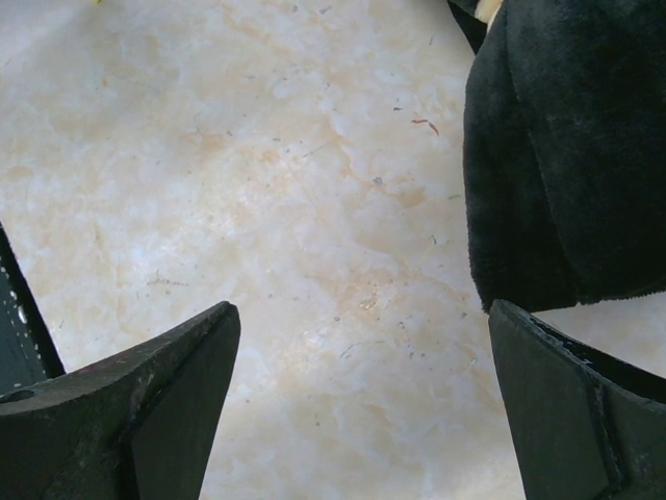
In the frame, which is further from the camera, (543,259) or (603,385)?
(543,259)

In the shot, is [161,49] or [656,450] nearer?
[656,450]

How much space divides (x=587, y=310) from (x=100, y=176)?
37.1 centimetres

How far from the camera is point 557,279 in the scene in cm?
19.8

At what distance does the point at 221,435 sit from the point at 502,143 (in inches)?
9.93

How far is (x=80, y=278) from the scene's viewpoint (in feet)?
1.163

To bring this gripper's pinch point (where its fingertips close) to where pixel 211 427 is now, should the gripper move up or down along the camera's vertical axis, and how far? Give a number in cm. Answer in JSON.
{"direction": "down", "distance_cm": 2.7}

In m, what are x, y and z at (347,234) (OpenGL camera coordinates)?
(0.011, 0.011, -0.317)

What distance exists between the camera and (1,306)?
0.361 metres

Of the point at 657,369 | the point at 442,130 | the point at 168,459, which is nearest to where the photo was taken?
the point at 168,459

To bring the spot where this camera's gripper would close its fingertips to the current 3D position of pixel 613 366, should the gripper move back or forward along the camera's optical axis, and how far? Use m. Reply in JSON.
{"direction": "back", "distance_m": 0.059}

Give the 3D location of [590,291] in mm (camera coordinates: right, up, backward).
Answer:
(116, -19, -192)

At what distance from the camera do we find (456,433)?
0.273 metres

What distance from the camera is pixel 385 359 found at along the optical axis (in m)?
0.293

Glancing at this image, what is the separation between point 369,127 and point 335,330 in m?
0.149

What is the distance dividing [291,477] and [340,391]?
0.062 m

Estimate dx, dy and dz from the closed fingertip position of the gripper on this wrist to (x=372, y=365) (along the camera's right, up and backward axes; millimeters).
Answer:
(16, -54, -145)

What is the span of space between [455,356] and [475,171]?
0.407 ft

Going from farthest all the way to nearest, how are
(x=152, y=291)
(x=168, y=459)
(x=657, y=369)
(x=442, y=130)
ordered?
1. (x=152, y=291)
2. (x=442, y=130)
3. (x=657, y=369)
4. (x=168, y=459)

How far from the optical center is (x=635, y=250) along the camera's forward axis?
172 mm

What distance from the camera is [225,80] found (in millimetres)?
367

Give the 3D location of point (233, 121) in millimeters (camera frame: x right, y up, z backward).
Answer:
(-76, 99, -357)

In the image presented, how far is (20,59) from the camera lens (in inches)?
16.38

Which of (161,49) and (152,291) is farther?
(161,49)

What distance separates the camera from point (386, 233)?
31.1 cm

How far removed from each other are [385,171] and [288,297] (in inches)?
4.42

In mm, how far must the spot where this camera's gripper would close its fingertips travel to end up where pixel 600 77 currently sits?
128
